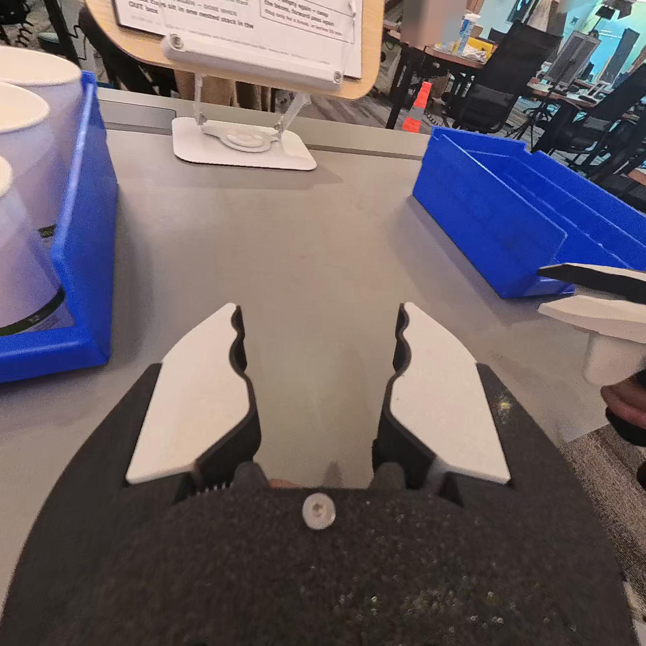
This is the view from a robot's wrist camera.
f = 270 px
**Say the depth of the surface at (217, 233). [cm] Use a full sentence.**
In camera coordinates, the surface at (217, 233) has a depth of 31.7cm.

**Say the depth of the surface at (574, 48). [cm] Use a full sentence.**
In camera coordinates, the surface at (574, 48) has a depth of 228.0cm.

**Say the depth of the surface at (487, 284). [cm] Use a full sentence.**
In camera coordinates, the surface at (487, 284) has a depth of 36.9cm.

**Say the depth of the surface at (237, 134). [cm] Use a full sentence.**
In camera coordinates, the surface at (237, 134) has a depth of 46.9cm.

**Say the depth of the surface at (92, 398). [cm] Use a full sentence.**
In camera coordinates, the surface at (92, 398) has a depth of 18.4cm.

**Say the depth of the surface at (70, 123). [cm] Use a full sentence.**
In camera coordinates, the surface at (70, 123) has a depth of 23.7cm.

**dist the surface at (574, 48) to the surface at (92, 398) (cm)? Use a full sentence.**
The actual distance between the surface at (574, 48) and the surface at (92, 398) is close to 389.1cm.

